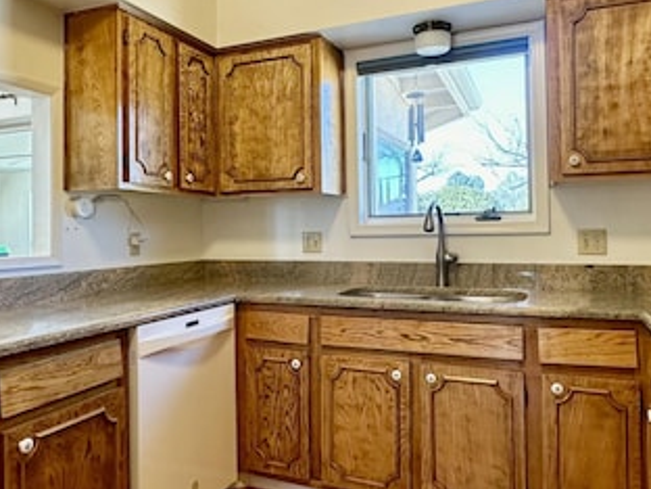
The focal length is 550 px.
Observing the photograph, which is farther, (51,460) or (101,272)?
(101,272)

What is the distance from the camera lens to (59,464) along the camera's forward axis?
1.58m

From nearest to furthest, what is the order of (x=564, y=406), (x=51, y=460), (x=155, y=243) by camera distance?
1. (x=51, y=460)
2. (x=564, y=406)
3. (x=155, y=243)

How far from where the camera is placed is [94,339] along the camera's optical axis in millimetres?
1697

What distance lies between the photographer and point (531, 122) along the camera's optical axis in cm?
247

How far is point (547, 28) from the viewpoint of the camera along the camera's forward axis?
2135mm

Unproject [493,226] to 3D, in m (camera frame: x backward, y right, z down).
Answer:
(-2.51, 0.76, -0.09)

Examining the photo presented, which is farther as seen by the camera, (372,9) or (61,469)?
(372,9)

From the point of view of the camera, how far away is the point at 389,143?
9.18ft

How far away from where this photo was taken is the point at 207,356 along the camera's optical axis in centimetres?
221

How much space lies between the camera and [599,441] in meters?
1.90

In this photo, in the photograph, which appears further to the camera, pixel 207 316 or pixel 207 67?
pixel 207 67

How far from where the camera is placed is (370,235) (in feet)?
8.97

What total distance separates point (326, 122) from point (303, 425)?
135cm

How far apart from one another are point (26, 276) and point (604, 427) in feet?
6.95

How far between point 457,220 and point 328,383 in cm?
96

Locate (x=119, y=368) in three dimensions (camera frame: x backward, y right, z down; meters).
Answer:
(-1.79, -0.67, 0.40)

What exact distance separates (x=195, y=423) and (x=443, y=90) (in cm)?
189

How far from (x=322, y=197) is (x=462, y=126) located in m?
0.77

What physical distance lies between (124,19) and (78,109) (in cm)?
40

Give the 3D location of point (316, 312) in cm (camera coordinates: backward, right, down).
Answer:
(-228, -4, 27)

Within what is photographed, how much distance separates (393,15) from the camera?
2350 millimetres

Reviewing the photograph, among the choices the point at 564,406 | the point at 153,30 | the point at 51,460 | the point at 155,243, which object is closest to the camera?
the point at 51,460
